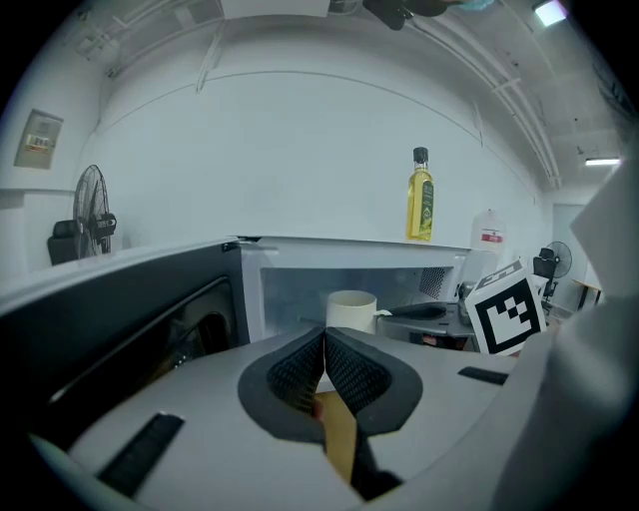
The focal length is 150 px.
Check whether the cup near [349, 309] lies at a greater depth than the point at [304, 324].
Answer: No.
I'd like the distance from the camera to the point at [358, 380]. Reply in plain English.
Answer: The range from the camera to the point at [358, 380] is 68 millimeters.
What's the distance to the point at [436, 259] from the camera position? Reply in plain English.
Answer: The photo places the point at [436, 259] at a depth of 179 millimeters.
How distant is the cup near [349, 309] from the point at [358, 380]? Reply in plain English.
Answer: The real-world distance between the point at [358, 380] and the cup near [349, 309] is approximately 132 millimeters.
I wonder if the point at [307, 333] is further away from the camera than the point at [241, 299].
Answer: No.
